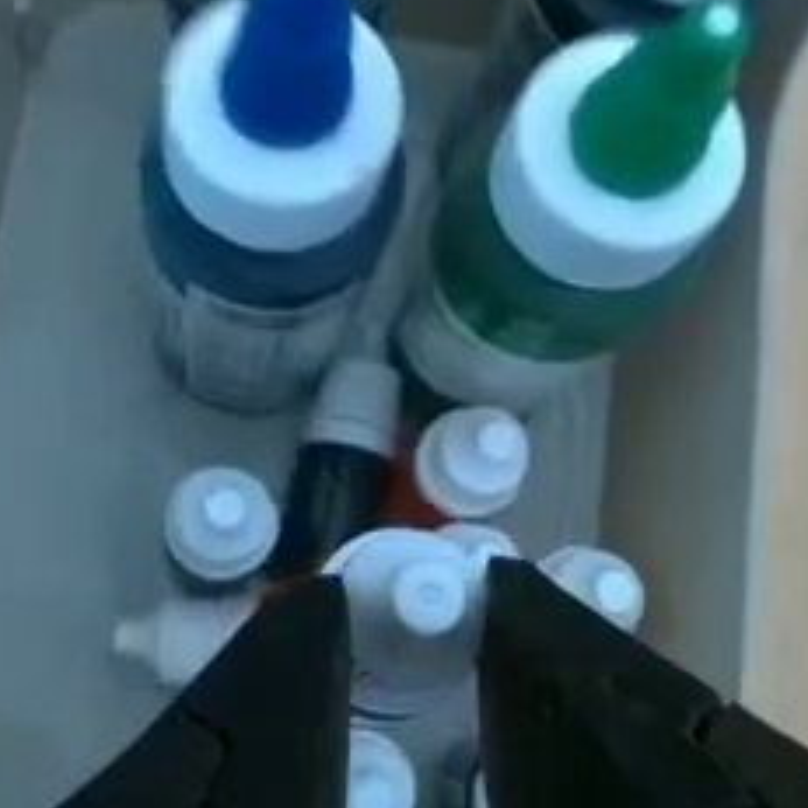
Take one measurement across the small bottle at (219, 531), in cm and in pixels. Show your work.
Actual size ≈ 1.8 cm
Edge pixels: (166, 531), (278, 531)
Size in pixels = 278 - 166 = 112 px
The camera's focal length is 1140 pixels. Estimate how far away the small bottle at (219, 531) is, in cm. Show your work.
Distance from the camera = focal length * actual size / size in pixels = 1140 * 1.8 / 112 = 18.3 cm
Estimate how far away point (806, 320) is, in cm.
23.2
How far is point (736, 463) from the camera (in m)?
0.17
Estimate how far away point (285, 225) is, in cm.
13.5
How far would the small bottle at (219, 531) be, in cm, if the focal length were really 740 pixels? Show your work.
Distance from the camera = focal length * actual size / size in pixels = 740 * 1.8 / 112 = 11.9 cm
